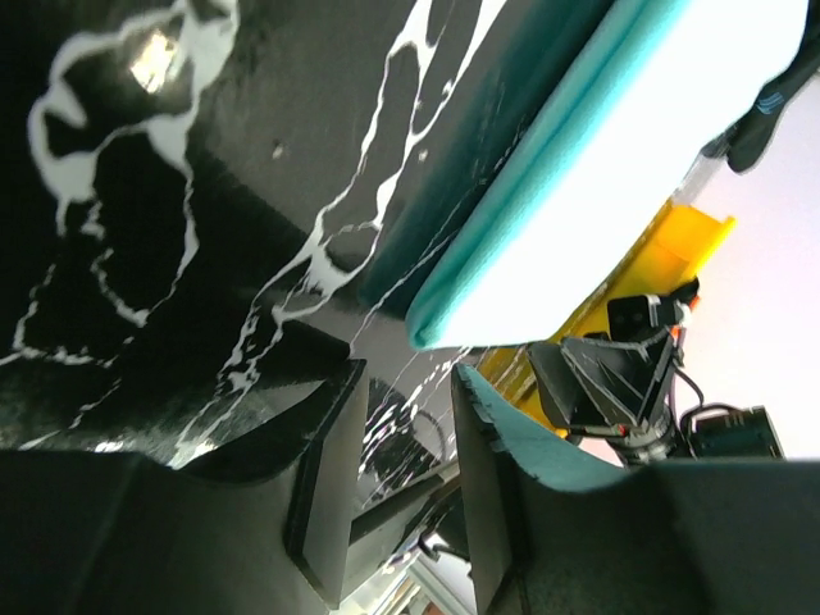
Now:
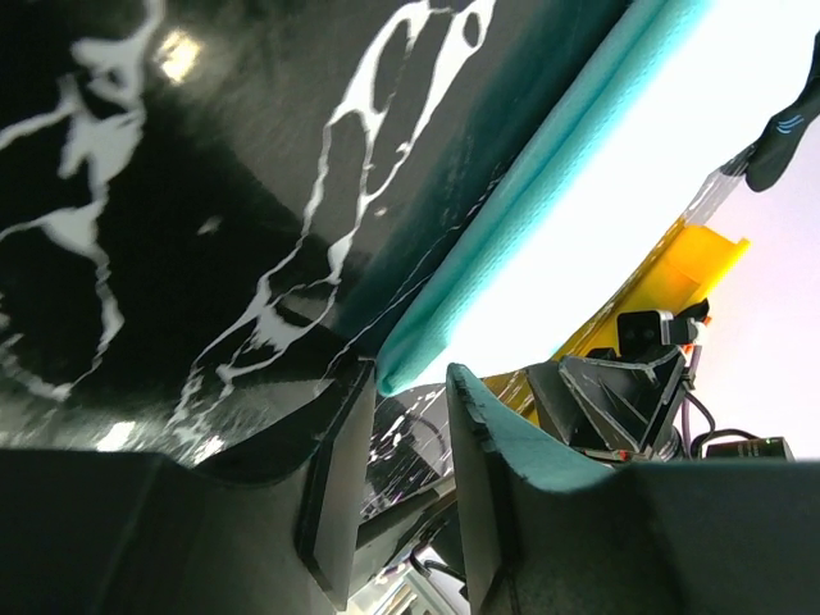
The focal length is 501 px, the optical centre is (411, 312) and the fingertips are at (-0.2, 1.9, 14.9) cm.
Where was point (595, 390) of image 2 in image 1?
[594, 368]
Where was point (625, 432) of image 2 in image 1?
[624, 406]
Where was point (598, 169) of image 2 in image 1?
[616, 121]
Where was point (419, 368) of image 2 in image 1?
[448, 324]
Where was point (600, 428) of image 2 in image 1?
[599, 404]
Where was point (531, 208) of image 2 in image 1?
[551, 163]
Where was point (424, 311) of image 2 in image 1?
[453, 267]
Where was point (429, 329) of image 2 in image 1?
[455, 287]
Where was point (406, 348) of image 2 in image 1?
[436, 303]
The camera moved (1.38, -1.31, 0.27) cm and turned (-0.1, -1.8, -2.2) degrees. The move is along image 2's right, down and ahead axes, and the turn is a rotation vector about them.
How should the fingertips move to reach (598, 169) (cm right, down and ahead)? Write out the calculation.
Match in image 1: (616, 121)
Lens distortion: small
With the camera's turn undone = (616, 121) rotated by (0.1, 1.8, 2.2) degrees = (642, 126)
Shift in x = 642 − 598 = 44 px
Pixels from centre = 642 − 411 = 231 px
Depth = (focal length × move right − pixels from centre × move ahead) ÷ shift = (501 × 1.38 − 231 × 0.27) ÷ 44 = (691.38 − 62.37) ÷ 44 = 629.01 ÷ 44 = 14.3 cm
Right of the camera = (x − centre x) × depth ÷ focal length = (598 − 411) × 14.3 ÷ 501 = 5.3 cm
Down from the camera = (y − centre y) × depth ÷ focal length = (169 − 312) × 14.3 ÷ 501 = -4.1 cm
From the fingertips = (right, down, depth) − fingertips = (5.3, -4.1, 14.3) − (-0.2, 1.9, 14.9) = (5.5, -6.0, -0.6) cm
Between the fingers? no
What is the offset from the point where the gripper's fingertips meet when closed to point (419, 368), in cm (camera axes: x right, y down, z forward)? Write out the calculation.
Match in image 1: (448, 324)
Lens distortion: small
With the camera's turn undone = (448, 324) rotated by (0.1, 1.8, 2.2) degrees = (463, 325)
Shift in x = 463 − 419 = 44 px
Pixels from centre = 463 − 411 = 52 px
Depth = (focal length × move right − pixels from centre × move ahead) ÷ shift = (501 × 1.38 − 52 × 0.27) ÷ 44 = (691.38 − 14.04) ÷ 44 = 677.34 ÷ 44 = 15.4 cm
Right of the camera = (x − centre x) × depth ÷ focal length = (419 − 411) × 15.4 ÷ 501 = 0.2 cm
Down from the camera = (y − centre y) × depth ÷ focal length = (368 − 312) × 15.4 ÷ 501 = 1.7 cm
From the fingertips = (right, down, depth) − fingertips = (0.2, 1.7, 15.4) − (-0.2, 1.9, 14.9) = (0.4, -0.2, 0.5) cm
Between the fingers? yes
